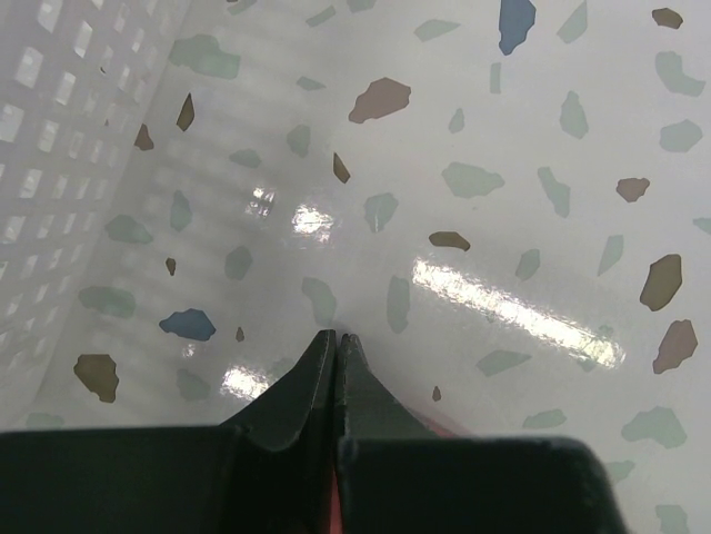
Query: How much farther away does the surface at (421, 328) sit than the surface at (369, 454)?
A: 0.12 m
B: 0.27 m
C: 0.08 m
D: 0.18 m
Result: A
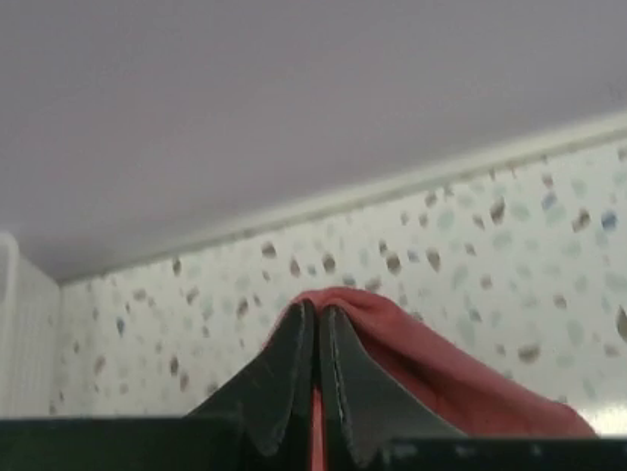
Query: How much farther away does the surface at (205, 308) sit than the surface at (305, 117)?
A: 0.15 m
B: 0.10 m
Result: A
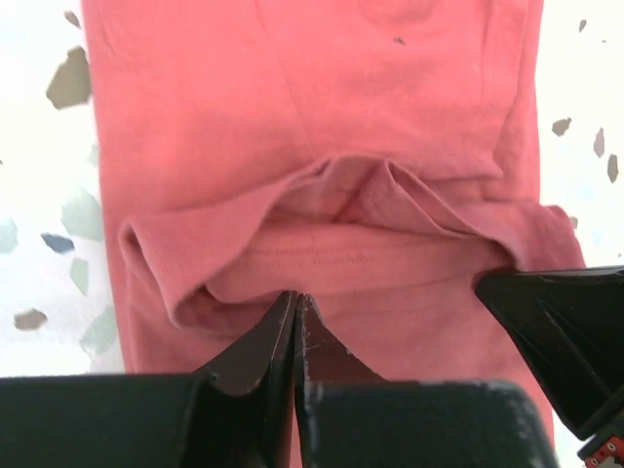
Query: How much farther away does the surface at (536, 129) sit than the surface at (241, 108)?
A: 0.11 m
B: 0.07 m
C: 0.05 m
D: 0.16 m
Result: B
